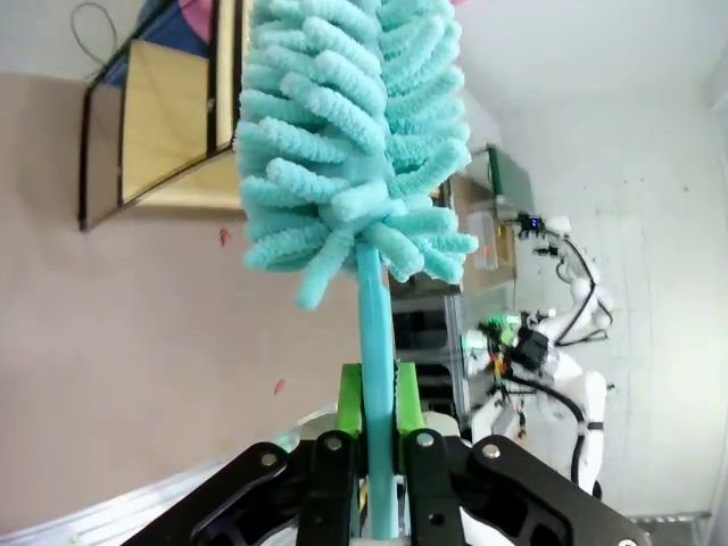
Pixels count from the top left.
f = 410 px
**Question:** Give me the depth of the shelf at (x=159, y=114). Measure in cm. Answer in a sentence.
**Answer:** The camera is separated from the shelf at (x=159, y=114) by 41 cm.

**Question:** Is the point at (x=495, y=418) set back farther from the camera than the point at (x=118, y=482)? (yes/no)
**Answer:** yes

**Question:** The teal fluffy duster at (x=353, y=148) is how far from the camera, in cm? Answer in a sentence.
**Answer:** The z-distance from the camera to the teal fluffy duster at (x=353, y=148) is 13 cm.

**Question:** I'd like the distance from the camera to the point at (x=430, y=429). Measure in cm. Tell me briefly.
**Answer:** The camera depth at the point at (x=430, y=429) is 11 cm.

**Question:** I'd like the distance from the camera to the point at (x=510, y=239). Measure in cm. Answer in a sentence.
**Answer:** As far as I can tell, the point at (x=510, y=239) is 273 cm from the camera.

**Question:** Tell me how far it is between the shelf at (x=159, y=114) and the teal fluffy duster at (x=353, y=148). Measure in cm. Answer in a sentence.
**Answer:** A string stretched from the shelf at (x=159, y=114) to the teal fluffy duster at (x=353, y=148) would measure 41 cm.

